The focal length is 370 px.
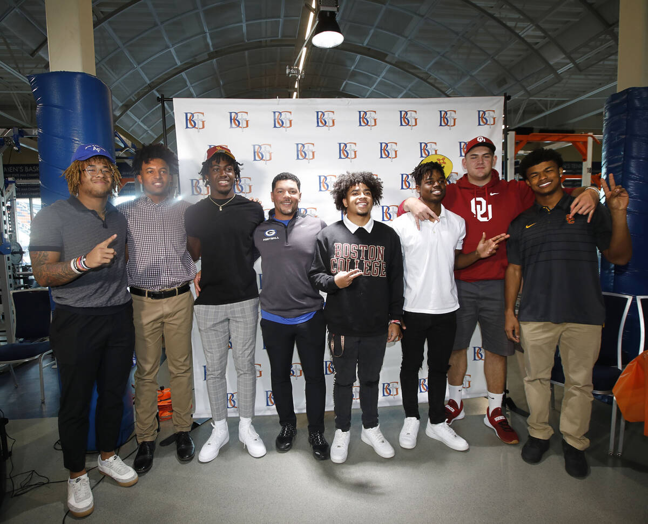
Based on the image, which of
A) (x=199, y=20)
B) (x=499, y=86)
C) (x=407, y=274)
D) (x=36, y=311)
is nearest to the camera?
(x=407, y=274)

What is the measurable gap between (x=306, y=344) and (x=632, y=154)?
2.83m

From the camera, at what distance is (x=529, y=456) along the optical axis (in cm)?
228

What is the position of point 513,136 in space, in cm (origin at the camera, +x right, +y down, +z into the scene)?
(245, -162, 480)

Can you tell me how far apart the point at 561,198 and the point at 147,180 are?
2.55 metres

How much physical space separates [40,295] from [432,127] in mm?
4181

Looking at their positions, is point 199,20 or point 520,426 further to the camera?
point 199,20

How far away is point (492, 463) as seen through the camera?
2299mm

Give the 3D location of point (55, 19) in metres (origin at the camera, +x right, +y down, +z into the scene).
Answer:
(-1.92, -1.74, 2.67)

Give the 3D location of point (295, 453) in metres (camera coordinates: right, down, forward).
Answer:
(-0.19, 1.26, 2.45)

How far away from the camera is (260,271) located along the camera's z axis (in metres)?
3.10

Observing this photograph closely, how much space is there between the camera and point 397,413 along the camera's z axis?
9.99 ft

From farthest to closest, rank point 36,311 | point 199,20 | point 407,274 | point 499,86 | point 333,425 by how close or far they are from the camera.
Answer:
point 499,86 → point 199,20 → point 36,311 → point 333,425 → point 407,274

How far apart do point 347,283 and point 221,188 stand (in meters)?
1.08

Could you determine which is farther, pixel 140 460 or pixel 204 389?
pixel 204 389

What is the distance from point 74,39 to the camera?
105 inches

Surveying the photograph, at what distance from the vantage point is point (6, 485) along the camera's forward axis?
217 cm

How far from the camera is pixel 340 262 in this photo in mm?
2225

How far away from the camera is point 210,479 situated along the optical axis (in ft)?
7.28

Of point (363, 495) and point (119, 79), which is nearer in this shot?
point (363, 495)

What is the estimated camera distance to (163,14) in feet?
22.6

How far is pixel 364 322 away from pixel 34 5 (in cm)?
735

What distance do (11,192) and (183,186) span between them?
13.4 feet
